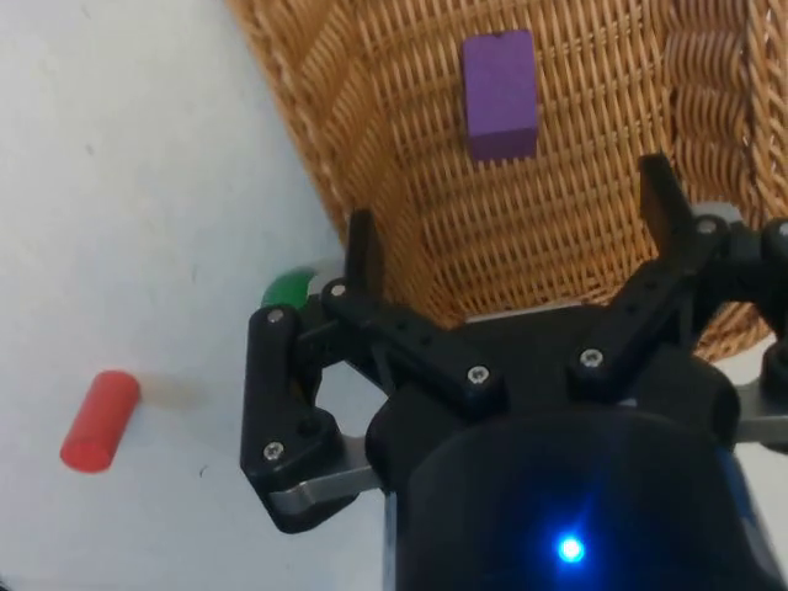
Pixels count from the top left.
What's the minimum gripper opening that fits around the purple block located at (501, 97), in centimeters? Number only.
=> 3.1
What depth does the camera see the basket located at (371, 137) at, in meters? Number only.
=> 0.341
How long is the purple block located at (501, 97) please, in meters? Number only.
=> 0.055
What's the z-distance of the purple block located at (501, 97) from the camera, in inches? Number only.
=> 12.6
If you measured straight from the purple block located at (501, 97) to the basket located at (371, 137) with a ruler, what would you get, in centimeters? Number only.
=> 6.1
